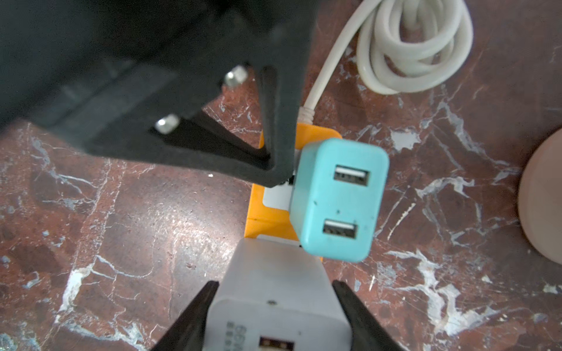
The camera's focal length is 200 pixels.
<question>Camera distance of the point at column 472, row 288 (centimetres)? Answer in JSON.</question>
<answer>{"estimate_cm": 15.1}</answer>
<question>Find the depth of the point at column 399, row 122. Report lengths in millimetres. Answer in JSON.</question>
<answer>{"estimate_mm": 142}</answer>
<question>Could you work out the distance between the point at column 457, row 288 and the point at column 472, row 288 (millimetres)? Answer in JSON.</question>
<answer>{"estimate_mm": 11}</answer>
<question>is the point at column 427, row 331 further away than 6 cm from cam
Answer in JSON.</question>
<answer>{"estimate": true}</answer>
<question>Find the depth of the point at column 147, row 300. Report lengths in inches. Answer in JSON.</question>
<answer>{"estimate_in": 6.0}</answer>
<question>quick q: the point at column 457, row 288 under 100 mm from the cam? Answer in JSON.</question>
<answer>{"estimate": false}</answer>
